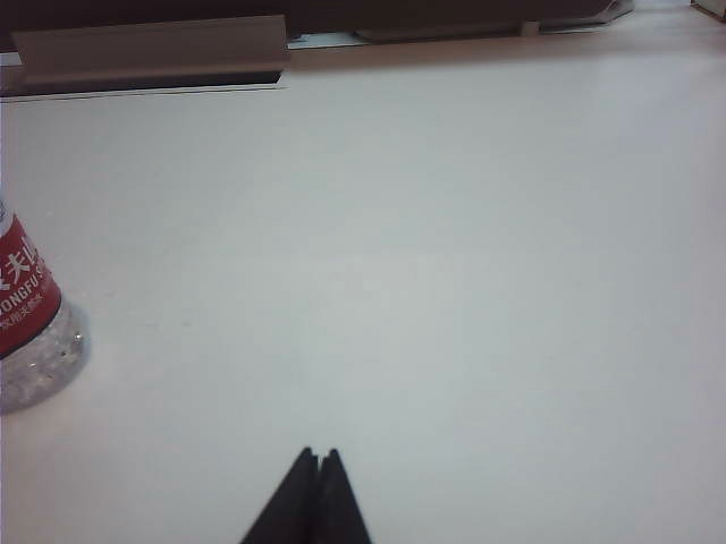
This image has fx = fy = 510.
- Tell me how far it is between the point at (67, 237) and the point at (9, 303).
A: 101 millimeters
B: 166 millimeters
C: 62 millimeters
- B: 166 millimeters
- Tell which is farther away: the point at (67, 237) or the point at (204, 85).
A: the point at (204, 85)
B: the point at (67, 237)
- A: the point at (204, 85)
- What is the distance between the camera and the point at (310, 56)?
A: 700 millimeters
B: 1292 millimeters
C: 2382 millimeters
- A: 700 millimeters
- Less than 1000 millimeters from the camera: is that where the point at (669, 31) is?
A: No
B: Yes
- B: Yes
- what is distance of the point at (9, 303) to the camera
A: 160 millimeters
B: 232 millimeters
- B: 232 millimeters
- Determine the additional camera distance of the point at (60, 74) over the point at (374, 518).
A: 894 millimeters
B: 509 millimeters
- B: 509 millimeters
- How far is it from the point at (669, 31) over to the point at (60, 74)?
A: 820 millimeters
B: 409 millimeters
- A: 820 millimeters
